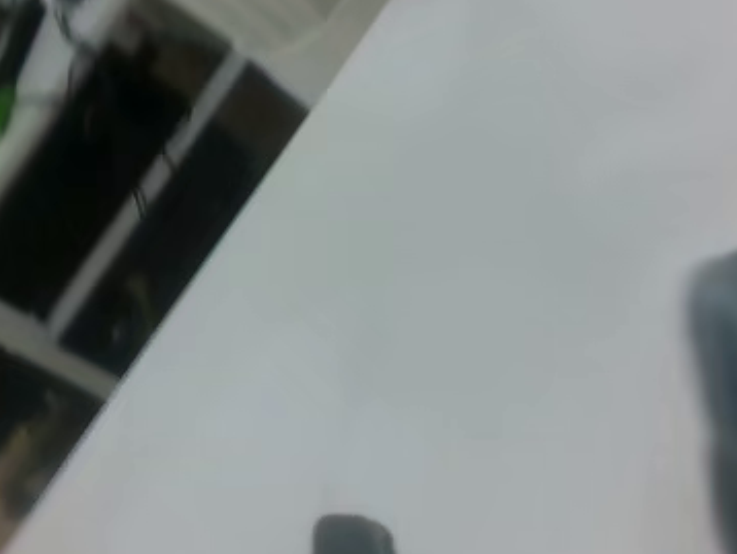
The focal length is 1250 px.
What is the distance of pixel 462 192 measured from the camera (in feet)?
1.892

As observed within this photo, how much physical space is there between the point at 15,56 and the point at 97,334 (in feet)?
1.349

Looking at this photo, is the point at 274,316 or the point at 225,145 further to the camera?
the point at 225,145

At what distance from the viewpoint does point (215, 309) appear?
2.243 feet

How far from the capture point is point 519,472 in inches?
18.49

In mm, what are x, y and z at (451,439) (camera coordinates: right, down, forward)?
(33, 65, 502)

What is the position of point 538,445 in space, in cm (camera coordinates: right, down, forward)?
(6.2, 6.2, 46.9)

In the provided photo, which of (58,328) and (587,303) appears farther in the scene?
(58,328)

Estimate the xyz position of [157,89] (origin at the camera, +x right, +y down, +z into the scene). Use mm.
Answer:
(-282, -252, 1661)

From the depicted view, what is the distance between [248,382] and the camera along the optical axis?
627 millimetres

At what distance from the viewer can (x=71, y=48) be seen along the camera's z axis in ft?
5.148

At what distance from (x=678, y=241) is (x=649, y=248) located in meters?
0.012

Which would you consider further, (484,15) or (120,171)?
(120,171)

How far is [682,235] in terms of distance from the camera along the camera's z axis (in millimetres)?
470

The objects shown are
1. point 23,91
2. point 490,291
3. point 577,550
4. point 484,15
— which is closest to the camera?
point 577,550

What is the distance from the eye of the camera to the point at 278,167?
2.324 feet

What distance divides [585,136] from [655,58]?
4.1 cm

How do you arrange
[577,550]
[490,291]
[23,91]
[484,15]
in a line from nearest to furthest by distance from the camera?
[577,550], [490,291], [484,15], [23,91]

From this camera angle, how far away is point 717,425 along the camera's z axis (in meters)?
0.419

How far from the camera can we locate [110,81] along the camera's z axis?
61.96 inches

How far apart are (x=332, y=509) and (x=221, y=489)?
85mm

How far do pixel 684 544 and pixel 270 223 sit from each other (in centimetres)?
33.8

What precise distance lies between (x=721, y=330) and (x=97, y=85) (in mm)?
1249
